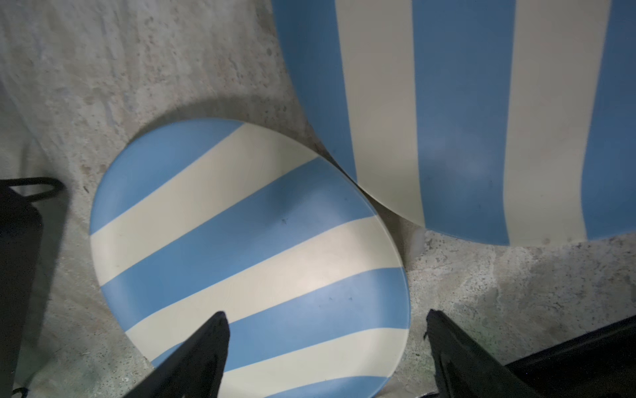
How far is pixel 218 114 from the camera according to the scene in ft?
0.389

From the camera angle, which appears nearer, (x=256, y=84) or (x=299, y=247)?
(x=256, y=84)

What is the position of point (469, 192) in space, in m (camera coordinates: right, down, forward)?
(0.070, -0.002, 0.108)

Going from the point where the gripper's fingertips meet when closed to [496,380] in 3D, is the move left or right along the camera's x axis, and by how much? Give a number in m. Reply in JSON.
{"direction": "right", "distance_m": 0.046}

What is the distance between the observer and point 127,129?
129mm

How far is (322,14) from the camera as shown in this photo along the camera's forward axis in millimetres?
97

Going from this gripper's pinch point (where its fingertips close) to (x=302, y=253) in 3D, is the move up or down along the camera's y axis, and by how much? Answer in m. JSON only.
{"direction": "up", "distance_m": 0.019}

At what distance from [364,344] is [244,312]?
0.082 metres

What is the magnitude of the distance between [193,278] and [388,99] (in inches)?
6.22

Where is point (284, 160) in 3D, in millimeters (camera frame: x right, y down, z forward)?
(-21, -18, 119)

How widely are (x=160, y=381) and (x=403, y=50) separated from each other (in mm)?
140

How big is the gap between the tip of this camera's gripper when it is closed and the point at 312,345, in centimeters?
7.0

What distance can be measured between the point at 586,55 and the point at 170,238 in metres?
0.225

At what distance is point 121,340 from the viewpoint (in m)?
0.188

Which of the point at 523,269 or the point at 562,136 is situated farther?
the point at 523,269

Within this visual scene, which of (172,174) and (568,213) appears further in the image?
(172,174)

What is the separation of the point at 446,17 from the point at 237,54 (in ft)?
0.305

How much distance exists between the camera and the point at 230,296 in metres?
0.151

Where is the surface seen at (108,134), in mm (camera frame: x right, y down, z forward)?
(-128, -34, 132)

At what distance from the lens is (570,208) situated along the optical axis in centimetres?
10.4

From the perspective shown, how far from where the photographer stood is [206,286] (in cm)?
15.1

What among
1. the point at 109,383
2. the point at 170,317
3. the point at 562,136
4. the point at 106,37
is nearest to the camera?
the point at 562,136

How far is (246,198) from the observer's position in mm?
129

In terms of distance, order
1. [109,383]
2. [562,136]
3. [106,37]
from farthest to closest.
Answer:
[109,383]
[106,37]
[562,136]

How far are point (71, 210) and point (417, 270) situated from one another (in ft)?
0.751

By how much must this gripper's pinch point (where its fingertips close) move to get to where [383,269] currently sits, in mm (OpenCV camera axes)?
(33, -12, 31)

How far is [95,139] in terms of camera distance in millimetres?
134
